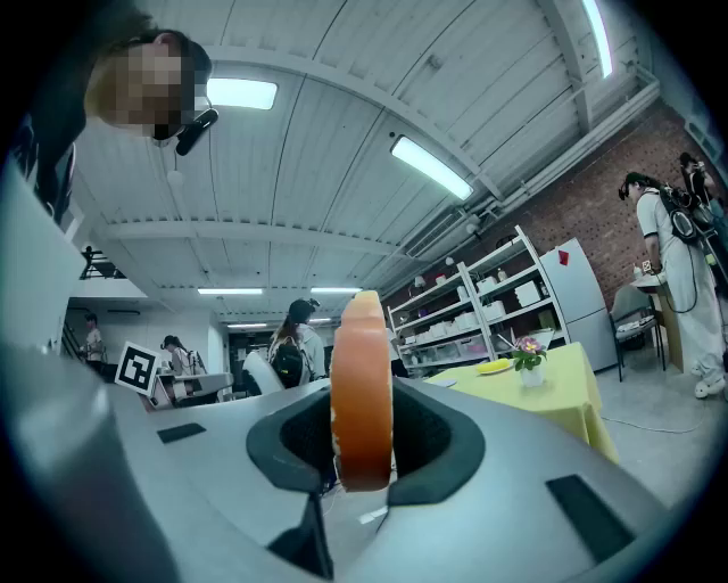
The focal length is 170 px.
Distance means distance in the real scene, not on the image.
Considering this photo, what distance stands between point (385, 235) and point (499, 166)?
215.6 centimetres

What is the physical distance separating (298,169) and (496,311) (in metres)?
2.96

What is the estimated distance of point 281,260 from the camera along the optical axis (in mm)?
2977

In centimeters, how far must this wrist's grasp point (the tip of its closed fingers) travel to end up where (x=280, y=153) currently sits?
207.8

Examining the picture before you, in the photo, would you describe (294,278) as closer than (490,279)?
No

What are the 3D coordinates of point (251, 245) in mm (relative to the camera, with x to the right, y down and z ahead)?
(-1859, -775, 2411)

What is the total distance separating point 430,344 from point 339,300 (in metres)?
3.24

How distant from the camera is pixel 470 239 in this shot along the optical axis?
2.83m

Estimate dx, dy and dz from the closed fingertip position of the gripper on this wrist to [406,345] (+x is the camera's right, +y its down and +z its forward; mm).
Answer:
(834, 1041, 3353)

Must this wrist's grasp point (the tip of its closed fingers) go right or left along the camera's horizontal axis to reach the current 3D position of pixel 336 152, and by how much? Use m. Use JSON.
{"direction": "left", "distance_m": 0.314}

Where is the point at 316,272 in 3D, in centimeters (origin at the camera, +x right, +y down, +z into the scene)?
(-111.1, -45.6, 367.7)

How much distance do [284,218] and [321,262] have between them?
4.341 feet

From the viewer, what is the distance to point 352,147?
1449 mm

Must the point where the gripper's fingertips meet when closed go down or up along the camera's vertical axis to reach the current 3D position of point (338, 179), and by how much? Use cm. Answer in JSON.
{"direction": "up", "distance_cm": 139.2}

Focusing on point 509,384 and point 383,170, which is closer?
point 509,384

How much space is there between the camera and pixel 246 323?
4774 millimetres

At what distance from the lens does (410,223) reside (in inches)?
109.52

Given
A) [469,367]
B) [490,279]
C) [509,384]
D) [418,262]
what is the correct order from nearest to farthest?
[509,384] < [469,367] < [490,279] < [418,262]

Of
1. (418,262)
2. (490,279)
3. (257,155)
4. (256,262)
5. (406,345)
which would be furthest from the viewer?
(418,262)

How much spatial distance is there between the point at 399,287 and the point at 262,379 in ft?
13.87

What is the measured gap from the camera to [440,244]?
294.1cm

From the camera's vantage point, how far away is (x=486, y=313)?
81.46 inches

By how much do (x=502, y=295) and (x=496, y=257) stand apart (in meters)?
0.70

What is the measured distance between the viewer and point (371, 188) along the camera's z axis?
1992 mm

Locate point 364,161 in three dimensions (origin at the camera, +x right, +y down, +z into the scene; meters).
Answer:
(-0.029, -1.460, 1.617)

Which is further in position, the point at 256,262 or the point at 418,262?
the point at 418,262

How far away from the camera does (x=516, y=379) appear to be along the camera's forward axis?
465mm
